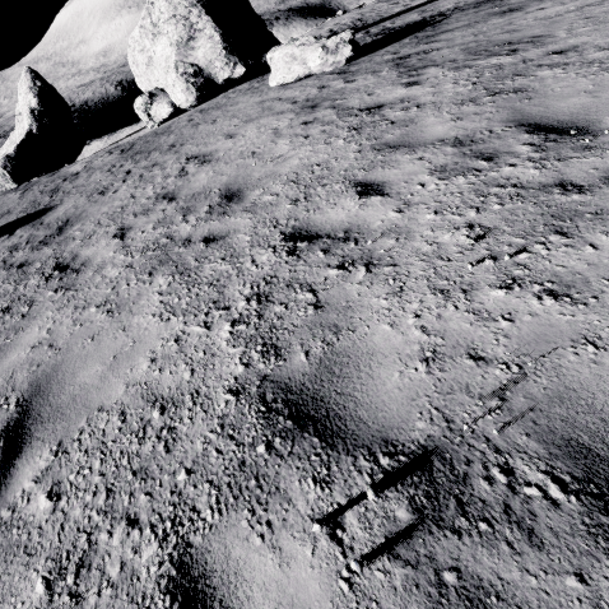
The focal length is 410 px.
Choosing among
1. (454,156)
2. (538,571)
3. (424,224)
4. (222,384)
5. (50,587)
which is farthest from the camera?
(454,156)

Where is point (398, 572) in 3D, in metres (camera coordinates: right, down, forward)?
(0.39, 1.11, 1.81)

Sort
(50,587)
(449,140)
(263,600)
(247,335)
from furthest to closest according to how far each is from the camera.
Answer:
(449,140) → (247,335) → (50,587) → (263,600)

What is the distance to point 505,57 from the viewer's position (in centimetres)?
670

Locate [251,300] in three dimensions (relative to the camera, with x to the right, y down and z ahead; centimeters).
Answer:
(-49, -5, 368)

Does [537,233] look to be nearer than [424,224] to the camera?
Yes

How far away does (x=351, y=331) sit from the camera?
2.97 metres

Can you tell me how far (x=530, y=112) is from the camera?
4761mm

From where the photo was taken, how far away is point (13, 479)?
2.92 metres

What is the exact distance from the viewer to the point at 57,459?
2.93 metres

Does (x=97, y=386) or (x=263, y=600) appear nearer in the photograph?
(x=263, y=600)

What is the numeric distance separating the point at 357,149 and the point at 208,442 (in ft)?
15.1

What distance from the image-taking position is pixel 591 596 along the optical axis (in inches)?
62.6

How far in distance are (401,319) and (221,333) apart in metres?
1.50

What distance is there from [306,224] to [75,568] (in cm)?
345

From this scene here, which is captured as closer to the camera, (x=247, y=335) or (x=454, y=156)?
(x=247, y=335)

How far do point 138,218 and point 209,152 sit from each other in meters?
2.88

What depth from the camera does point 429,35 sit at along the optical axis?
1142cm

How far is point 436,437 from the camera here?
2.20 m

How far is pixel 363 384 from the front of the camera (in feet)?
8.49

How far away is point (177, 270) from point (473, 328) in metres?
3.27

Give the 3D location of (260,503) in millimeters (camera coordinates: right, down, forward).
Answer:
(-238, 1040, 2208)

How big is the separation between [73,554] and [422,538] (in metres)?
1.91
